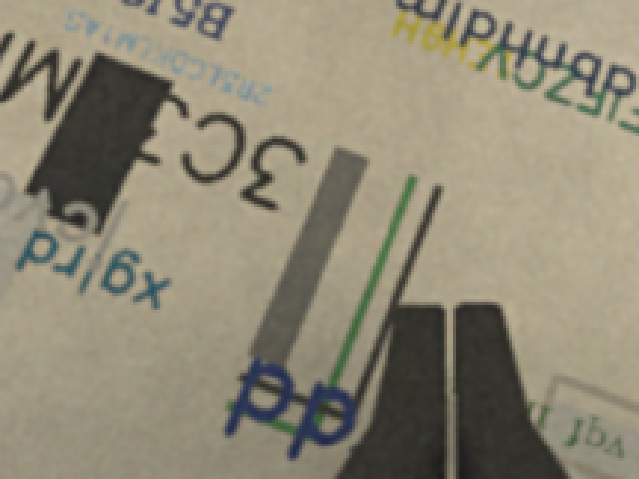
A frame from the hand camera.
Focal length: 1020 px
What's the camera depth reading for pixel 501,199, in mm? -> The camera is 145 millimeters from pixel 501,199.
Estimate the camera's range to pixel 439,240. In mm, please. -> Its depth is about 144 millimeters.
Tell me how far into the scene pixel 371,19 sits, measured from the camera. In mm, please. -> 150 millimeters from the camera.
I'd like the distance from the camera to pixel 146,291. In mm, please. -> 143 millimeters from the camera.
